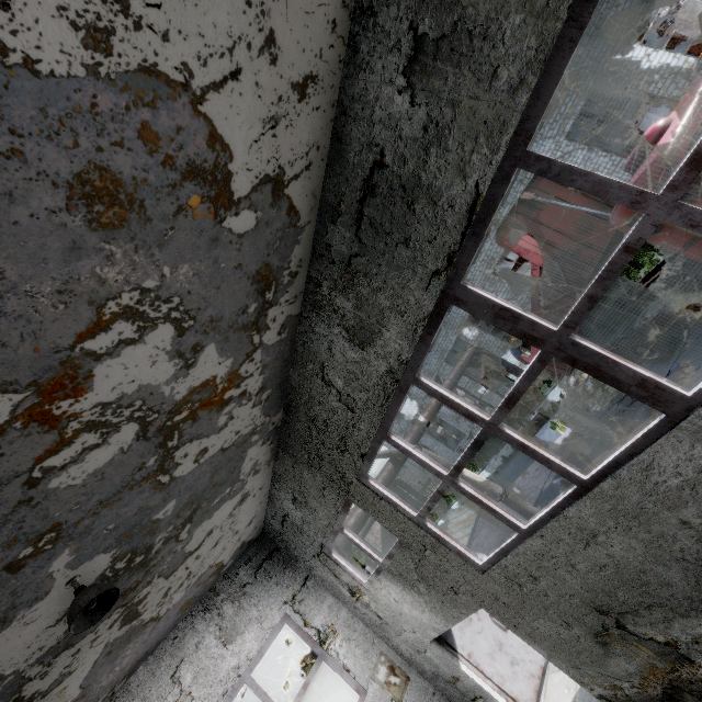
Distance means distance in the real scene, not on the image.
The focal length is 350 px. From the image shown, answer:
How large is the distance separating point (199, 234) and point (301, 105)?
1.54 m

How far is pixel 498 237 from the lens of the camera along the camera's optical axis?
9844mm

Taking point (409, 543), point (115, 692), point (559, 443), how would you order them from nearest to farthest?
1. point (409, 543)
2. point (115, 692)
3. point (559, 443)

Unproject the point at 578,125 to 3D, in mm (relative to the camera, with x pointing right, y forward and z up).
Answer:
(21885, 33750, 21674)

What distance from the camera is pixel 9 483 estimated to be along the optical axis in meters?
2.80

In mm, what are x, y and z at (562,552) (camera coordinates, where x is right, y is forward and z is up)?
(2740, 4555, -2612)

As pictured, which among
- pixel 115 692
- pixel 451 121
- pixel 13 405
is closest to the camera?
pixel 13 405

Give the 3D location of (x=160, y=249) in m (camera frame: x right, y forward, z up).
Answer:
(-1.54, 2.84, 0.82)

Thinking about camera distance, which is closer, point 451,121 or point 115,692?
point 451,121

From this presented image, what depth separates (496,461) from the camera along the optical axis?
78.9ft

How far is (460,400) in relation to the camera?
14.8 ft

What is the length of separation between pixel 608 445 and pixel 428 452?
553 centimetres

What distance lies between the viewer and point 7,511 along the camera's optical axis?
291cm

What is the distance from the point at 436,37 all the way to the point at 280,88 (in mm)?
1376

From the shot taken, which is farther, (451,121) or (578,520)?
(578,520)

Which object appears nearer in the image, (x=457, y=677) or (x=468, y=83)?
(x=468, y=83)

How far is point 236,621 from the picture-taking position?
27.5ft

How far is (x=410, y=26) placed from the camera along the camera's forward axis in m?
3.01

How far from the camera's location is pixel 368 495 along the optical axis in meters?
6.38

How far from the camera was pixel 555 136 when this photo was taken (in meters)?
21.0

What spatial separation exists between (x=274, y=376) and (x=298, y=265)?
1.95 meters

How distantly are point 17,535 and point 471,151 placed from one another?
5318 millimetres

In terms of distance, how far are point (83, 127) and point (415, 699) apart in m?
11.5
